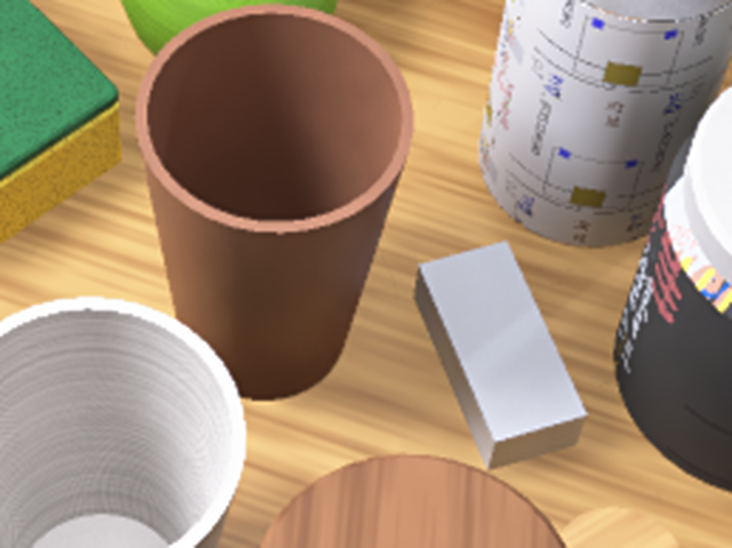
| depth reading for the can near (614,32) | 569 millimeters |
| pixel (676,193) distance to camera | 567 millimeters |
| pixel (657,371) depth value | 599 millimeters |
| depth of the cup near (275,156) | 612 millimeters |
